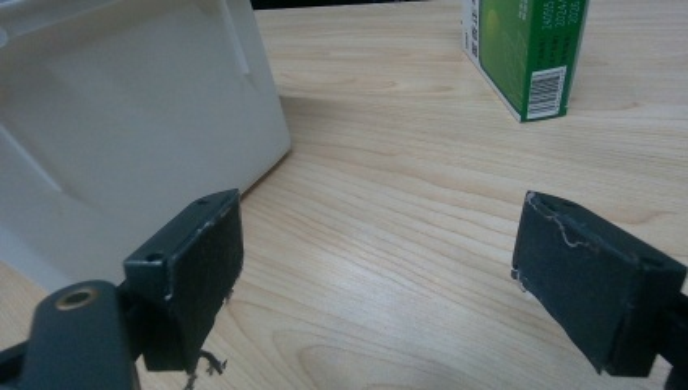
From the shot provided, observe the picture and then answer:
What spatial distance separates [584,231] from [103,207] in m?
0.169

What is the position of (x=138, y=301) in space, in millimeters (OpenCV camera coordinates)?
(-37, 19, 63)

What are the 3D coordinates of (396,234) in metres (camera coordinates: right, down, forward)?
(0.026, 0.020, 0.174)

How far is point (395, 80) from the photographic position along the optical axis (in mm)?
309

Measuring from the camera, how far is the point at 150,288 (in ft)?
0.205

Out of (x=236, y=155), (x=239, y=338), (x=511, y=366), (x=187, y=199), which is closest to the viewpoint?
(x=511, y=366)

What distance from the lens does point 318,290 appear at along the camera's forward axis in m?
0.158

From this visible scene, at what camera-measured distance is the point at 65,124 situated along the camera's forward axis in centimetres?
13.0

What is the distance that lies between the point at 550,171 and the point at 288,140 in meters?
0.159

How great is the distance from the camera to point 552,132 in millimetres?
211

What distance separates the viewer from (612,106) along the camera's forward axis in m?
0.218

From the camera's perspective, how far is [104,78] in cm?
13.7

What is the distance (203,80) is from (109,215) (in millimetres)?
76

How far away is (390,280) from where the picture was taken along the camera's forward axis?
15.5 cm

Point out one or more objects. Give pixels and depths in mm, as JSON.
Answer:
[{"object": "box wall", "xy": [122, 122], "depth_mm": 147}]

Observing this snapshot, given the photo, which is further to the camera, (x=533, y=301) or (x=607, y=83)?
(x=607, y=83)

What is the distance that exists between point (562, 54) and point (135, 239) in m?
0.242

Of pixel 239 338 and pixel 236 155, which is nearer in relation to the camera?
pixel 239 338
